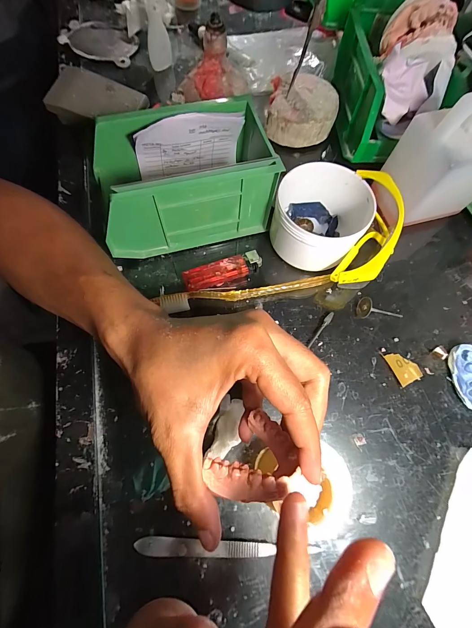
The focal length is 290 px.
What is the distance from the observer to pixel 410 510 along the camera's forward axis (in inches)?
9.30

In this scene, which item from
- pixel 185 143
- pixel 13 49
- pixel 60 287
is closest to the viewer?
pixel 60 287

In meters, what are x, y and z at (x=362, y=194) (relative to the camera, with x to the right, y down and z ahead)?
(0.127, -0.120, 0.289)

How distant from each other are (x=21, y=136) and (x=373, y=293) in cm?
87.3

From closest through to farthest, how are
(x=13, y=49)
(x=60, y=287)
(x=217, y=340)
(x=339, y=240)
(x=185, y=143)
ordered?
(x=217, y=340), (x=60, y=287), (x=339, y=240), (x=185, y=143), (x=13, y=49)

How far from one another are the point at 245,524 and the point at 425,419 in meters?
0.18

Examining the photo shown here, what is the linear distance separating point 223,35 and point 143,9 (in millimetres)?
230

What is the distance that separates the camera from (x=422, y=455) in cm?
25.3

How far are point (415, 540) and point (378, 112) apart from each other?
1.308 feet

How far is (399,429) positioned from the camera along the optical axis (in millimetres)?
259

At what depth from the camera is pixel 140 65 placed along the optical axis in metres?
0.43

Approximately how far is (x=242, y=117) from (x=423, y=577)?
0.41m

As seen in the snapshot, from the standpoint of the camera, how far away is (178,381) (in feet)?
0.52

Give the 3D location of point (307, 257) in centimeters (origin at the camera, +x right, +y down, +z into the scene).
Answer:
(7.2, -5.7, 28.8)

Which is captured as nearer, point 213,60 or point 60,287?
point 60,287

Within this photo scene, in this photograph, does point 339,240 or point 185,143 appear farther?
point 185,143

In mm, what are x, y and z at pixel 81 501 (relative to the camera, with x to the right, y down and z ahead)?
(-122, 150, 229)

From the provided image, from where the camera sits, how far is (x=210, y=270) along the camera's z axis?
0.29m

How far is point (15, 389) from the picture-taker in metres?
0.27

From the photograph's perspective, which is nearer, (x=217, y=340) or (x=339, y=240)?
(x=217, y=340)

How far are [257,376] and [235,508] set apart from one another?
148mm

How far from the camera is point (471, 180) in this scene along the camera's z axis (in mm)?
282

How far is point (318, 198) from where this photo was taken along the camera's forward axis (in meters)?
0.33
